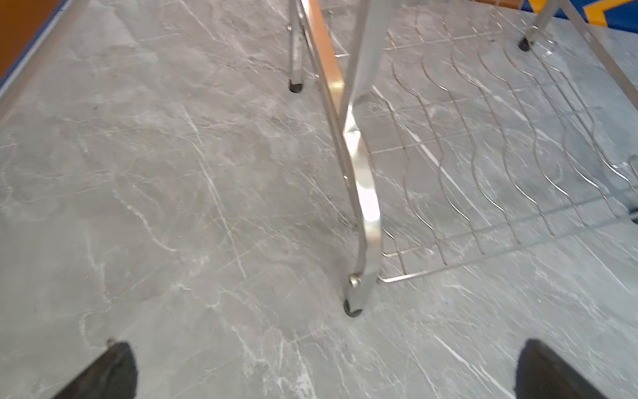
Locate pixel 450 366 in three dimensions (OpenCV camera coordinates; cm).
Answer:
(10.6, 12.2, 33.5)

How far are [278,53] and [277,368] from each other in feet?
1.026

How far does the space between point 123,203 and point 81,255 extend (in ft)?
0.166

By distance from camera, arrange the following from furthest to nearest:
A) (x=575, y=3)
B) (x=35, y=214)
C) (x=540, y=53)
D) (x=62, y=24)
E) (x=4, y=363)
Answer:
(x=575, y=3), (x=540, y=53), (x=62, y=24), (x=35, y=214), (x=4, y=363)

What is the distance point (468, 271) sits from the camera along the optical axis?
0.366 m

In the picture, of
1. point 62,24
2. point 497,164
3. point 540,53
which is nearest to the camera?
point 497,164

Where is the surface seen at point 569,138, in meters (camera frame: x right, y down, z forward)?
(0.285, -0.067, 0.435)

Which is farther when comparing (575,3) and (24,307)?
(575,3)

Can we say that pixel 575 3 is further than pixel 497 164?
Yes

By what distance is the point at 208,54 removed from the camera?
0.446m

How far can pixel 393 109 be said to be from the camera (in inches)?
17.05

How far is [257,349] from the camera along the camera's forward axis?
330mm

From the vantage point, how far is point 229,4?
0.481 meters

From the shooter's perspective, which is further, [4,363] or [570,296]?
[570,296]

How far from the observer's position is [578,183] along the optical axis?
0.412m

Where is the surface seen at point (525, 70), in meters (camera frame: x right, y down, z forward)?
(0.262, -0.154, 0.473)

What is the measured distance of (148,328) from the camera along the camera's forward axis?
1.086ft

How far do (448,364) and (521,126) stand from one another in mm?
258

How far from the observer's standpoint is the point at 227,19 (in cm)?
47.0

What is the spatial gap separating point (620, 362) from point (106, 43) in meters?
0.587

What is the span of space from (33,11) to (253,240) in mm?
390

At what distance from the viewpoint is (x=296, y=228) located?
371mm

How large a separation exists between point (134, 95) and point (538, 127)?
0.450m
